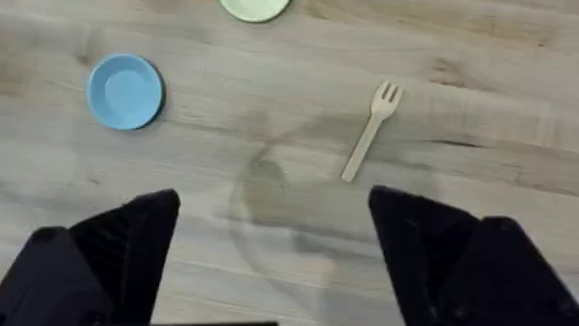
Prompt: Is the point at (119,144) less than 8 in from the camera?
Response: No

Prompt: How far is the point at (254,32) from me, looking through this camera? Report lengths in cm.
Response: 44.1

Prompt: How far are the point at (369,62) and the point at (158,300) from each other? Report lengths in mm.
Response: 342

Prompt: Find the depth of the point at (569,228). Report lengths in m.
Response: 0.457

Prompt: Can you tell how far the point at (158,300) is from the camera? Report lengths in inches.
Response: 17.9

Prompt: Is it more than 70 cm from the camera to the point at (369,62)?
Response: No

